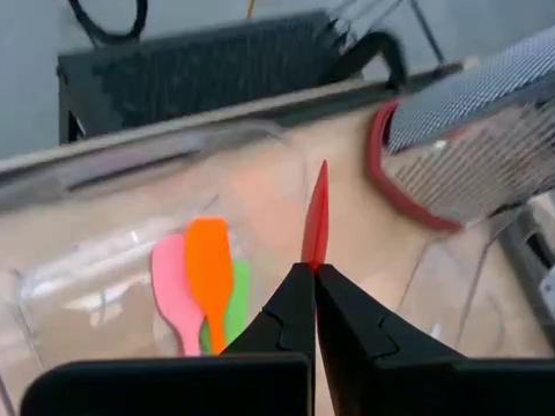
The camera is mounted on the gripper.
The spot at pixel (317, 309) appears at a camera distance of 3.5 inches.
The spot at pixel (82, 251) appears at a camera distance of 9.6 inches.
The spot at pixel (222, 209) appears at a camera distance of 11.8 inches.
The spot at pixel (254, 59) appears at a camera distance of 28.2 inches.
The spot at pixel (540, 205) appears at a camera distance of 20.9 inches.
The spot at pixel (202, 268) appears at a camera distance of 10.5 inches.
